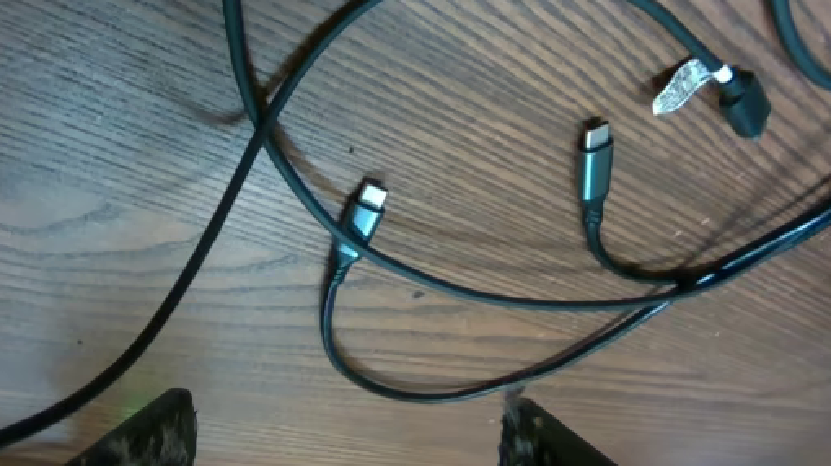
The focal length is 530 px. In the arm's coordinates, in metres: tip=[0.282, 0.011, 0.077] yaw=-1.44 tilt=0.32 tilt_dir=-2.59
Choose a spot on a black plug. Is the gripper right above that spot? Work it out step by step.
Black plug: pixel (742, 95)
Going straight down, the gripper lands at: (314, 145)
Error right in the picture ≈ 0.131 m
Error up in the picture ≈ 0.012 m
Picture right, in the arm's axes = (cos(yaw), sin(yaw)) = (cos(-1.44), sin(-1.44)) = (0.130, -0.991)
Picture up, in the arm's axes = (-sin(yaw), cos(yaw)) = (0.991, 0.130)
Move = error right × picture right + error up × picture up = 0.131 × (0.130, -0.991) + 0.012 × (0.991, 0.130) = (0.029, -0.128) m
Target = tip + move = (0.282, 0.011) + (0.029, -0.128) = (0.311, -0.117) m
Length of the move = √(0.029² + (-0.128)²) = 0.131 m
Lined up (within 0.02 m)? 0.131 ≥ 0.02, so no
